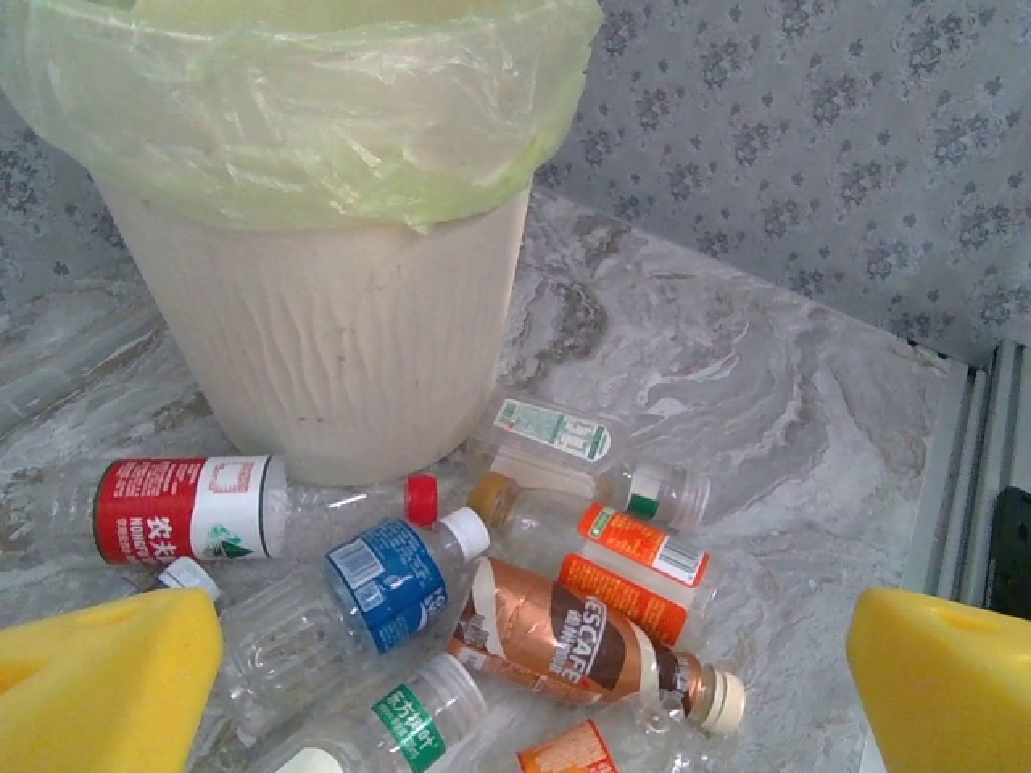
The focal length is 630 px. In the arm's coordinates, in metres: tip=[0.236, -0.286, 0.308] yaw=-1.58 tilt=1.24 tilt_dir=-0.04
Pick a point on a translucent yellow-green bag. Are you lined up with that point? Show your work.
Translucent yellow-green bag: pixel (242, 113)
Going straight down, the gripper lands: below the image
Error right in the image ~ -0.103 m
Error up in the image ~ 0.182 m
Image right, in the arm's axes = (cos(yaw), sin(yaw)) = (cos(-1.58), sin(-1.58)) = (-0.009, -1.000)
Image up, in the arm's axes = (-sin(yaw), cos(yaw)) = (1.000, -0.009)
Move = error right * image right + error up * image up = -0.103 * (-0.009, -1.000) + 0.182 * (1.000, -0.009) = (0.183, 0.101) m
Target = tip + move = (0.236, -0.286) + (0.183, 0.101) = (0.419, -0.185) m
Length of the move = sqrt(0.183**2 + 0.101**2) = 0.209 m
Lined up (within 0.02 m)? 0.209 >= 0.02, so no
